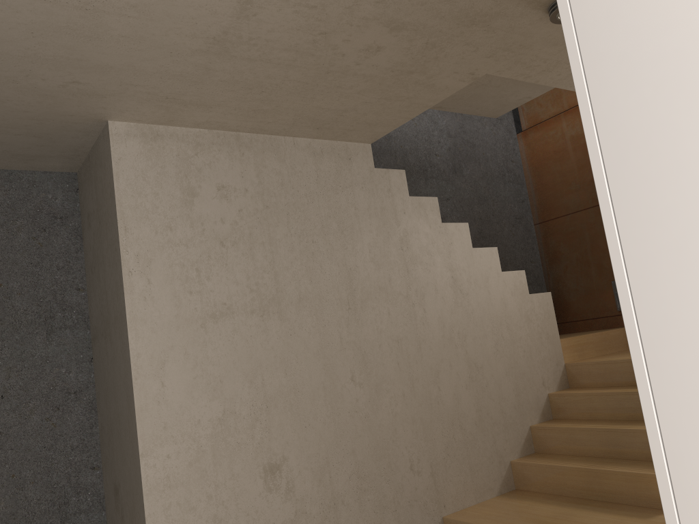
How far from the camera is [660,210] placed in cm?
85

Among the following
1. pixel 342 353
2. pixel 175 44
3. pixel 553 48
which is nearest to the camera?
pixel 175 44

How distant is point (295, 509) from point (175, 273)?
135 centimetres

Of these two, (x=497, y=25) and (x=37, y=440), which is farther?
(x=37, y=440)

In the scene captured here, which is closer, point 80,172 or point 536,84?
point 80,172

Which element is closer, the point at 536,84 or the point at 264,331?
the point at 264,331

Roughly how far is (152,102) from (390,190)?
5.28 ft

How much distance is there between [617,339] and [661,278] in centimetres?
447

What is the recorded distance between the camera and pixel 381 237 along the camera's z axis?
12.3ft

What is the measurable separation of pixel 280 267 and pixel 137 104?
1097 millimetres

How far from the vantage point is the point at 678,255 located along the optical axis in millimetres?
830

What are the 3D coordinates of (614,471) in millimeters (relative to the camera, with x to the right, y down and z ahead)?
(1480, 1168, 3379)

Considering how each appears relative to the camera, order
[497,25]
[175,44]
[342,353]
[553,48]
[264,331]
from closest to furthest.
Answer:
[175,44] → [497,25] → [553,48] → [264,331] → [342,353]

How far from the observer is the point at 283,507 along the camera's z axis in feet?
10.0

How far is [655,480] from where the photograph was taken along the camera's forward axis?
3187mm

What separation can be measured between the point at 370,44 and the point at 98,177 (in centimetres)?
159

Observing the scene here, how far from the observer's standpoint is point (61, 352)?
3359 mm

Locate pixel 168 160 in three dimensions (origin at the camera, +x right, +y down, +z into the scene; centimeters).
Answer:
(-92, -52, 308)

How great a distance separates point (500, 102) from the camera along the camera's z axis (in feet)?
14.1

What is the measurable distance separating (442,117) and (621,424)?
3003 millimetres

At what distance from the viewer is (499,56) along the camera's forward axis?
2.88 m

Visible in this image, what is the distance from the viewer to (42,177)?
349cm

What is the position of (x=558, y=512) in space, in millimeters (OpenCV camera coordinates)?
(1158, 1394, 3363)
